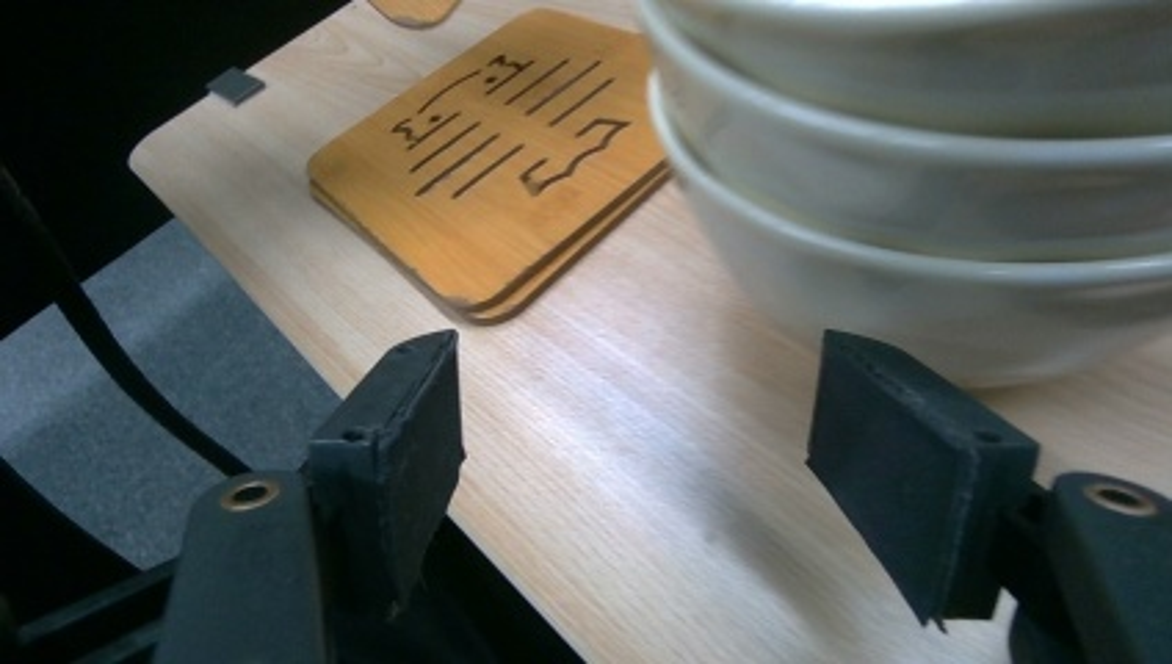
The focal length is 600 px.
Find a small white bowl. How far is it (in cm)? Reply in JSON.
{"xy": [1007, 325], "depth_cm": 9.0}
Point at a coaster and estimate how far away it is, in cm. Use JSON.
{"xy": [498, 167], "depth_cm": 22.0}
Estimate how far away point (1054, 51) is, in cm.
5.7
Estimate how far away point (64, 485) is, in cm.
109.8
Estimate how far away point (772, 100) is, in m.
0.077
